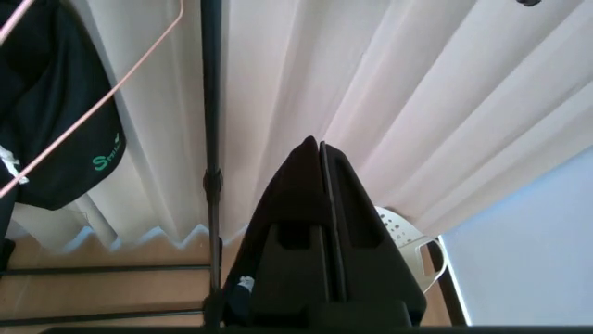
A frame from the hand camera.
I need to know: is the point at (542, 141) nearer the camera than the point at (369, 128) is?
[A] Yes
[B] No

[B] No

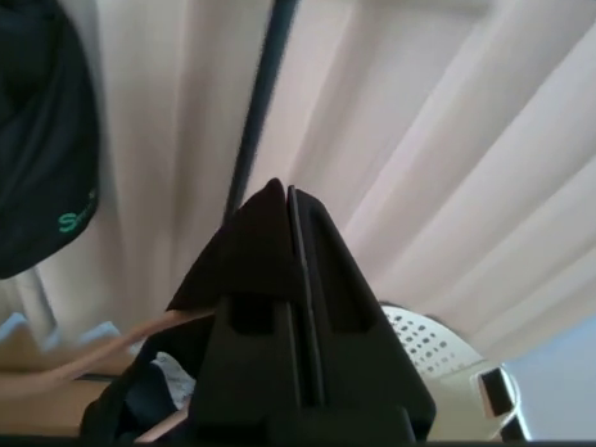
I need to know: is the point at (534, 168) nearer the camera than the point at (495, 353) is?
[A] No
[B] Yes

[B] Yes

